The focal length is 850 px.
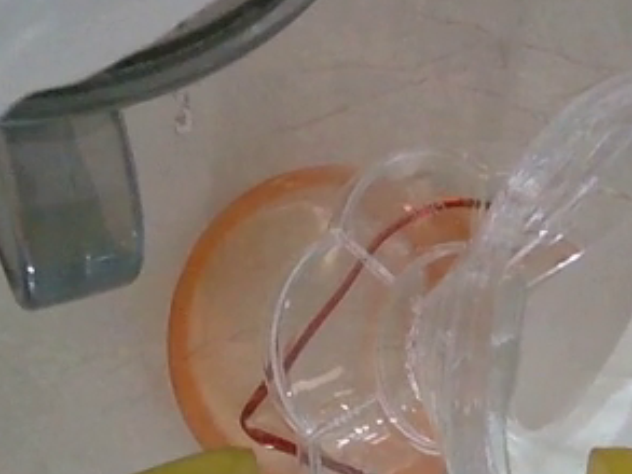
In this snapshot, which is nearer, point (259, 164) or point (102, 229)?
point (102, 229)

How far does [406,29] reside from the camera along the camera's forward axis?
0.30m

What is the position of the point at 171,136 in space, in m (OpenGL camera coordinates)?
(-0.044, 0.031, -0.265)

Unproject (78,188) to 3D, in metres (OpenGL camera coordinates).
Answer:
(-0.025, 0.005, -0.093)

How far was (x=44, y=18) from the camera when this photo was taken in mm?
79

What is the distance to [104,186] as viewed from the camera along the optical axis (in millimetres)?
94

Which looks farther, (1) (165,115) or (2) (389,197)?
(2) (389,197)

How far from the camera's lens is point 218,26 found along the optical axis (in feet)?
0.30

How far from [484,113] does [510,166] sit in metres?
0.02

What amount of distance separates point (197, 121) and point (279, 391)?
8.9 cm

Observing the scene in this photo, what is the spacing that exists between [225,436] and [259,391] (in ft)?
0.06

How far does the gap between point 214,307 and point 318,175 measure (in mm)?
55

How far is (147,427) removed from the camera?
0.26 meters

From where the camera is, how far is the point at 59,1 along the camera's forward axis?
8.3 centimetres

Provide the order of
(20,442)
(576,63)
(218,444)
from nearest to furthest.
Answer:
(20,442) < (218,444) < (576,63)

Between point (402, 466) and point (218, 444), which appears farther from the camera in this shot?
point (402, 466)

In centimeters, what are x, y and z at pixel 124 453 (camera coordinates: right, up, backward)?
(-5.5, -6.2, -25.7)

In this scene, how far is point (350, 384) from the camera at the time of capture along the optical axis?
287 millimetres

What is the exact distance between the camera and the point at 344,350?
0.29 meters

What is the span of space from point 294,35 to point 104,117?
19.9 cm

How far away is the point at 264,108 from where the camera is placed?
277mm

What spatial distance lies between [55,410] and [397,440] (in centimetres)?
11.1

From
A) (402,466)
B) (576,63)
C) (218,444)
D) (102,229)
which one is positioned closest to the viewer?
(102,229)
